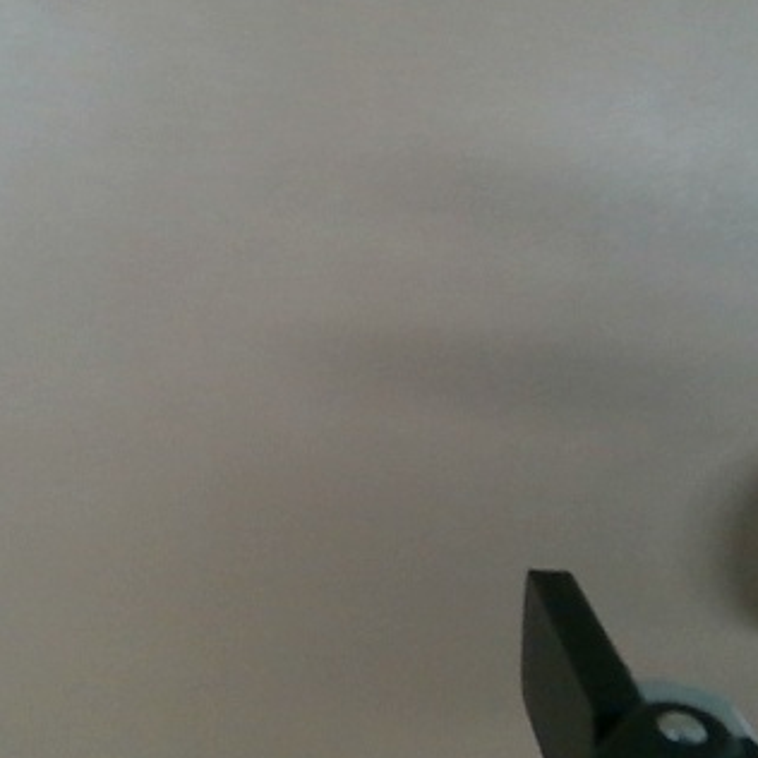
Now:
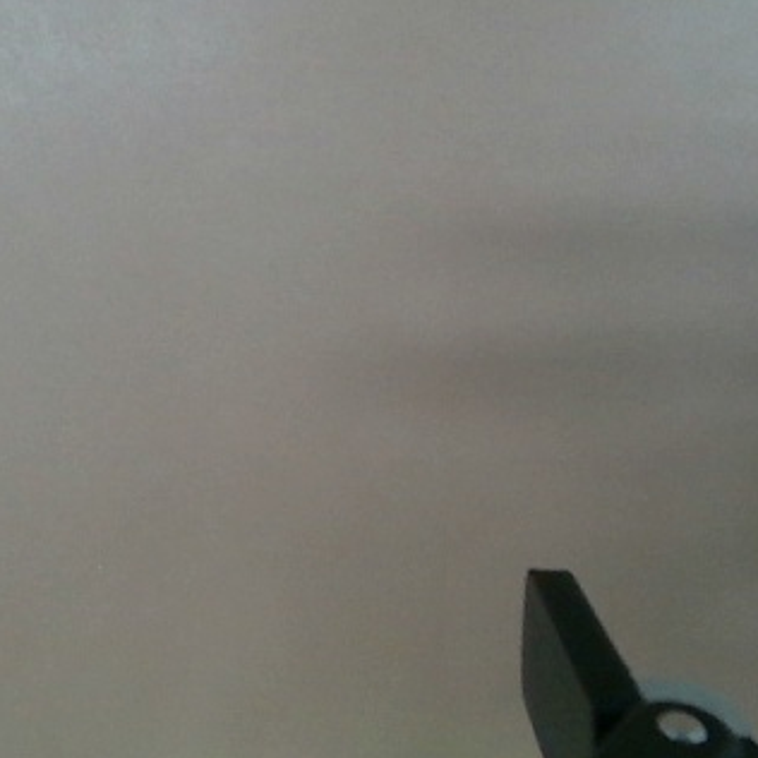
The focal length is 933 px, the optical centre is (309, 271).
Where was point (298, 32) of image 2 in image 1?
[29, 276]
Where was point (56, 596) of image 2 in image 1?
out of view
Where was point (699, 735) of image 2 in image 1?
on the gripper
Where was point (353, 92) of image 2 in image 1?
[92, 355]
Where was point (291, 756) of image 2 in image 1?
out of view
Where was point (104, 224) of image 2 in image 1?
out of view
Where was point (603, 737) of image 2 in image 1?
on the gripper
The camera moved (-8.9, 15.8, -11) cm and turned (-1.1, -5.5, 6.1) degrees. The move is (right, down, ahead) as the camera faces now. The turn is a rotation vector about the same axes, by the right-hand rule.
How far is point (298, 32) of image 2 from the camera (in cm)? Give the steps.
In image 1: (29, 276)
Lens distortion: small
Corrected for the turn = (29, 276) rotated by (1.1, 5.5, -6.1) degrees = (125, 283)
Shift in y = 283 − 32 = 251 px
Pixels from centre = 283 − 271 = 12 px
Depth = (focal length × move down − pixels from centre × move ahead) ÷ shift = (933 × 15.8 − 12 × (-11)) ÷ 251 = (14741.4 − (-132)) ÷ 251 = 14873.4 ÷ 251 = 59.3 cm
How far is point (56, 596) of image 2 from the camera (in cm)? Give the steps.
In image 1: out of view, so can't triangulate
Depth ≈ 65.1 cm
